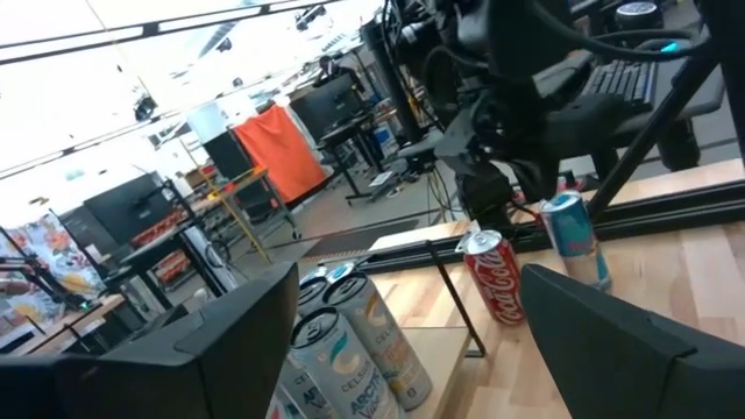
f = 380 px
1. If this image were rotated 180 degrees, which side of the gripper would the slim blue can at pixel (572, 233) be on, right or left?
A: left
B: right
A: left
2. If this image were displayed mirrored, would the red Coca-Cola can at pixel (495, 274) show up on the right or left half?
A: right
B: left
B: left
